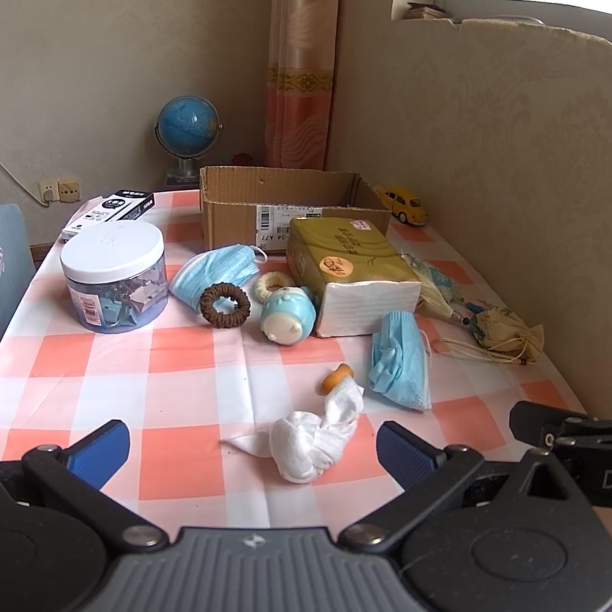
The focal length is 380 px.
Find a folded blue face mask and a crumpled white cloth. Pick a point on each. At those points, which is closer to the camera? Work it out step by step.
Folded blue face mask: pixel (401, 367), depth ≈ 27.0 cm
Crumpled white cloth: pixel (309, 443), depth ≈ 22.1 cm
Depths: 22.1 < 27.0
Closer: crumpled white cloth
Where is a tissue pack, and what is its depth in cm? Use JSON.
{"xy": [352, 272], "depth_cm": 31.5}
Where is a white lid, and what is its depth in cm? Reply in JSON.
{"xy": [113, 275], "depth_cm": 29.9}
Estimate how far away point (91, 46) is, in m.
0.933
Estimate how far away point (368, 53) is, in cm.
64.6
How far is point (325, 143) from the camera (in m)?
0.961
